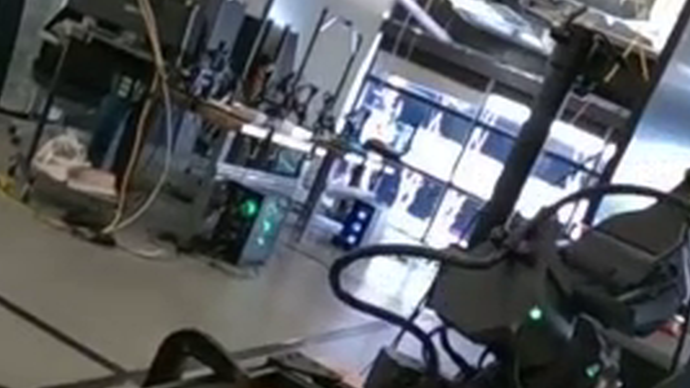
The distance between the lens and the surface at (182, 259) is 4.75 m.
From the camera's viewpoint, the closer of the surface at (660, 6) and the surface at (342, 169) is the surface at (660, 6).
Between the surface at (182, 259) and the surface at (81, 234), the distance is 0.57 m.
